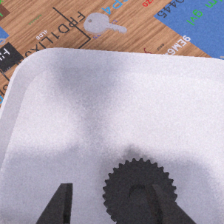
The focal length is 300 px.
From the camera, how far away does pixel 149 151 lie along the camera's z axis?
0.23 metres

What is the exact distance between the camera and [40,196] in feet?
0.73

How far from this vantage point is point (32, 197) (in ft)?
0.73

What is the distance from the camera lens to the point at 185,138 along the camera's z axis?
23.1 cm

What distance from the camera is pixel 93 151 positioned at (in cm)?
23.4
